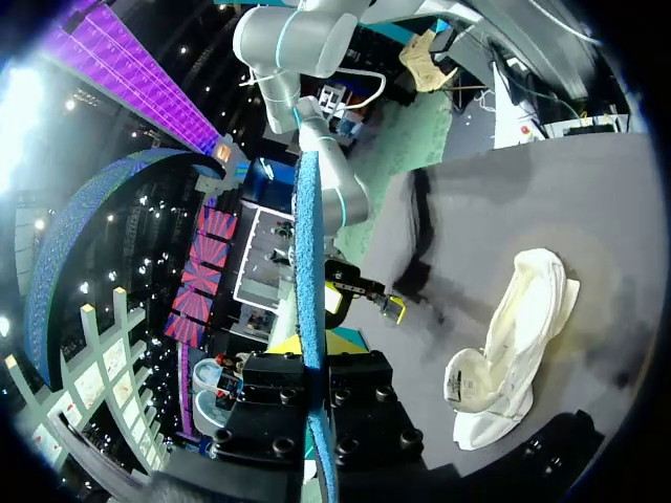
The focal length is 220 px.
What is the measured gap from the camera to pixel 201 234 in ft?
20.593

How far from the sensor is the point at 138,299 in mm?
4457

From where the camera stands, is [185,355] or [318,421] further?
[185,355]

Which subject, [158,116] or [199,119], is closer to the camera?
[158,116]

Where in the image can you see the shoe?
[515, 347]

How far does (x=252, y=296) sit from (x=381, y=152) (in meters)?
5.802

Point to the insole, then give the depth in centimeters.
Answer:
[308,241], 7.1 centimeters

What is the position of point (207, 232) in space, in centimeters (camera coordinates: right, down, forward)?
(-381.6, -58.8, 629.9)

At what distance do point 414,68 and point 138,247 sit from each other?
258.22 inches

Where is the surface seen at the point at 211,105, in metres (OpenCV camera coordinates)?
(-3.275, -4.097, 4.629)

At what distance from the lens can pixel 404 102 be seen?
2814 mm

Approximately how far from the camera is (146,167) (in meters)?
3.234

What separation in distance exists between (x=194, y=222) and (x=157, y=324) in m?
3.604

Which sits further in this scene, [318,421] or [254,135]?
[254,135]

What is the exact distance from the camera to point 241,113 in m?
5.490

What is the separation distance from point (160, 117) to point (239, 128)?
8.917 feet

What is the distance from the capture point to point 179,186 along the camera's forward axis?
16.949 feet

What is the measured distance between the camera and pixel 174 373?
18.168ft

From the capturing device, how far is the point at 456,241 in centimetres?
42.6
